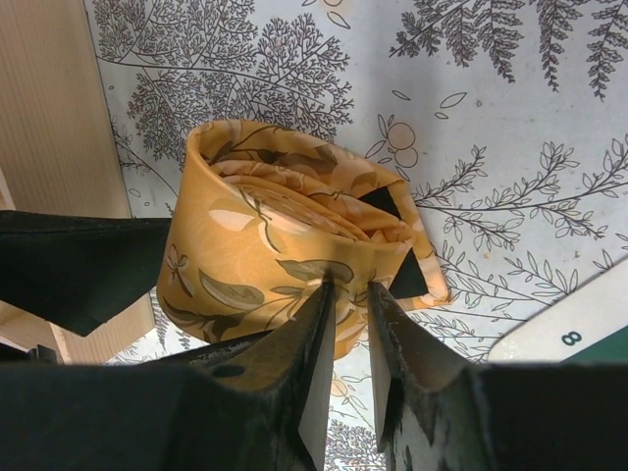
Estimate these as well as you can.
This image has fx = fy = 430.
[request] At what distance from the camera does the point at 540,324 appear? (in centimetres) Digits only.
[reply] 14.9
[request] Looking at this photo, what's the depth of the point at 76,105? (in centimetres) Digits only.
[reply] 20.8
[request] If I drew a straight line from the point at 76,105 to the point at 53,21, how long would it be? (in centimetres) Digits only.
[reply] 3.5
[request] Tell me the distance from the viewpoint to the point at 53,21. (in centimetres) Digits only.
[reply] 19.4
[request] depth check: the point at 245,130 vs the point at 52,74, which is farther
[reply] point at 52,74
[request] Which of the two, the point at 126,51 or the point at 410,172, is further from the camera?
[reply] point at 126,51
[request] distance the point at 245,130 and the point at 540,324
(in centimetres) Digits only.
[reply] 12.9
